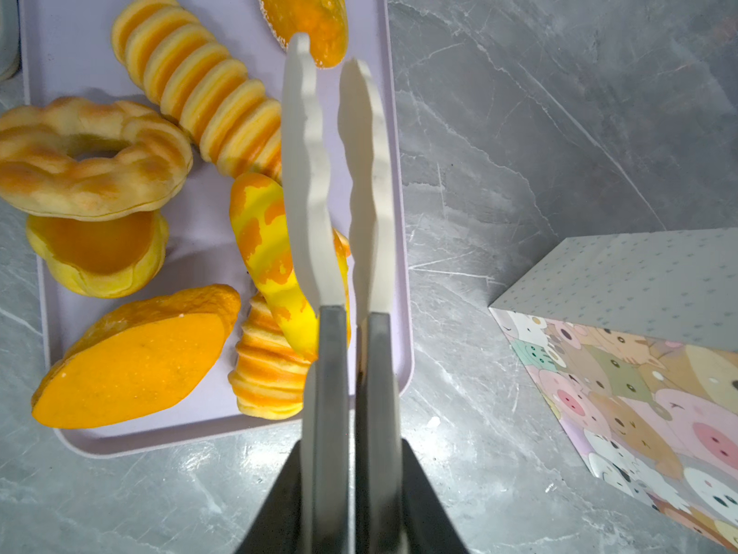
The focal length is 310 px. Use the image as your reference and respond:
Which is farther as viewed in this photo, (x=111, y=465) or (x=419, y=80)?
(x=419, y=80)

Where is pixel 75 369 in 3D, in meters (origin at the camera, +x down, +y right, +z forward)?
(0.050, -0.171, 0.170)

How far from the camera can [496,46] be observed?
322mm

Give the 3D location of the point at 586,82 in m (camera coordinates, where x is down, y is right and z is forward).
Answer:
(-0.199, 0.237, 0.353)

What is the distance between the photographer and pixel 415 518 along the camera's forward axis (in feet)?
0.215

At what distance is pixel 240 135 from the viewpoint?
8.28 inches

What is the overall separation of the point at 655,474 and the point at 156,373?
14.52 inches

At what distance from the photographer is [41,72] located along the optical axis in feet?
0.687

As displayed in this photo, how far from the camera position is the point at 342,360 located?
76 millimetres

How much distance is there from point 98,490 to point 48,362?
96mm

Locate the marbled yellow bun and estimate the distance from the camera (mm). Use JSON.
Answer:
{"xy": [263, 241], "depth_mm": 180}

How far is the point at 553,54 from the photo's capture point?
0.342 metres

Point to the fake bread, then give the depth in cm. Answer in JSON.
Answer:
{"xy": [201, 91], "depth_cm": 20.3}

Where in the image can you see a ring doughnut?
(86, 158)

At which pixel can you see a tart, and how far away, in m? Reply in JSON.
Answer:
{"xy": [95, 255], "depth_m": 0.167}

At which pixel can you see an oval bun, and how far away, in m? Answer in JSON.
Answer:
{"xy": [134, 358], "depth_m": 0.177}

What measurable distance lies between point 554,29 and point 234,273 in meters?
0.404

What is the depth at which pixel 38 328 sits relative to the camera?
0.682ft

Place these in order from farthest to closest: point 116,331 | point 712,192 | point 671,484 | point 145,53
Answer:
point 712,192 → point 671,484 → point 145,53 → point 116,331

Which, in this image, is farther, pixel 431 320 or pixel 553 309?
pixel 431 320

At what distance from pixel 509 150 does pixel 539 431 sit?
0.268 m

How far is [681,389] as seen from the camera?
0.184 meters
